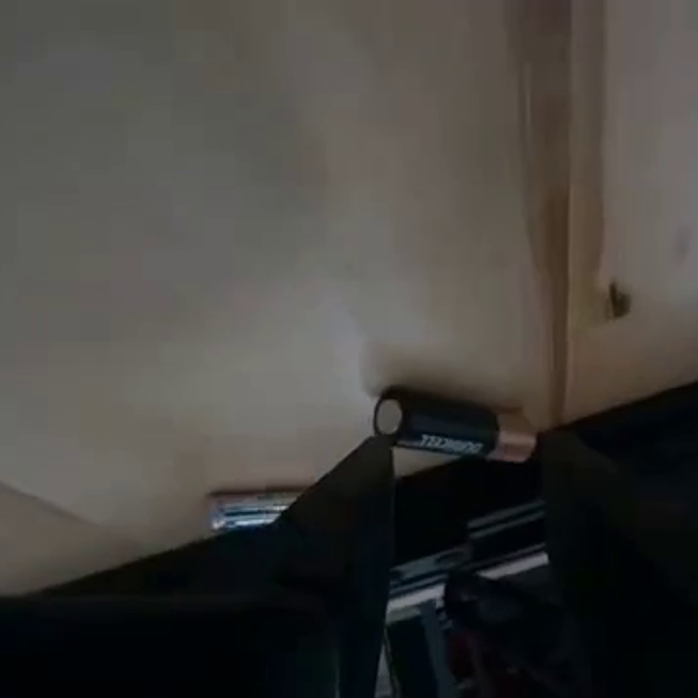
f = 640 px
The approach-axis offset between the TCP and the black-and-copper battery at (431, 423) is 4.5 centimetres.
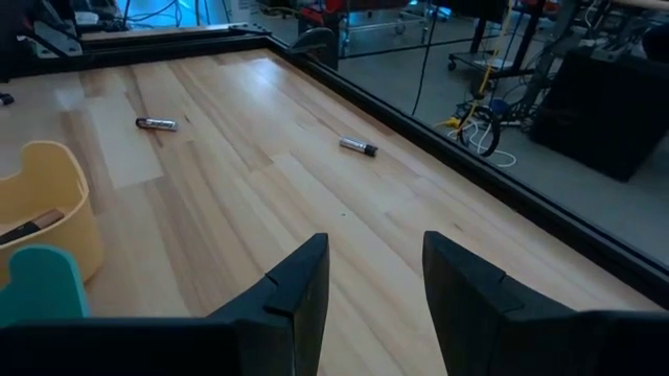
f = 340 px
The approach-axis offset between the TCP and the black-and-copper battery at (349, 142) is 26.9 centimetres.
